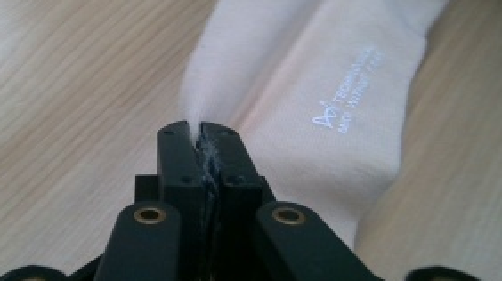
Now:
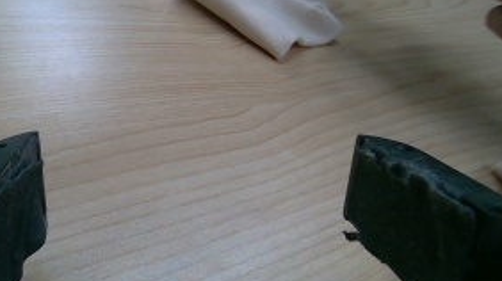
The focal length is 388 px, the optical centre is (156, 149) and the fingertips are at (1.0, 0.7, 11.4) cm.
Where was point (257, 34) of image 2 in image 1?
out of view
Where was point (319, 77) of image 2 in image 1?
out of view
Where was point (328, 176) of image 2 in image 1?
[74, 85]
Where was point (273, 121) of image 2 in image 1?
[15, 54]
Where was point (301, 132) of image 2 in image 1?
[45, 50]
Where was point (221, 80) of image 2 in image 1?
out of view
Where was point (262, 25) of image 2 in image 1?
out of view
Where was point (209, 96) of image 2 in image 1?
out of view
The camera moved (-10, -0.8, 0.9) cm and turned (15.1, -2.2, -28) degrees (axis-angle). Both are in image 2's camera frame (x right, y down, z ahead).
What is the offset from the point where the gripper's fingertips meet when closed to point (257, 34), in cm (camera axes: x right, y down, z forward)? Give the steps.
Same point in image 1: out of view, so can't triangulate
Estimated depth ≈ 22.3 cm
Right of the camera = (x - centre x) × depth / focal length = (257 - 156) × 22.3 / 388 = 5.8 cm
Down from the camera = (y - centre y) × depth / focal length = (34 - 149) × 22.3 / 388 = -6.6 cm
From the fingertips = (right, down, depth) - fingertips = (5.8, -6.6, 22.3) - (1.0, 0.7, 11.4) = (4.8, -7.3, 10.9) cm
Would closing now pinch that exact spot? no
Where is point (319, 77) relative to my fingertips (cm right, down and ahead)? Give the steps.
Same point in image 1: out of view, so can't triangulate
Estimated depth ≈ 22.4 cm
Right of the camera = (x - centre x) × depth / focal length = (319 - 156) × 22.4 / 388 = 9.4 cm
Down from the camera = (y - centre y) × depth / focal length = (77 - 149) × 22.4 / 388 = -4.2 cm
From the fingertips = (right, down, depth) - fingertips = (9.4, -4.2, 22.4) - (1.0, 0.7, 11.4) = (8.4, -4.9, 11.0) cm
Would closing now pinch that exact spot? no
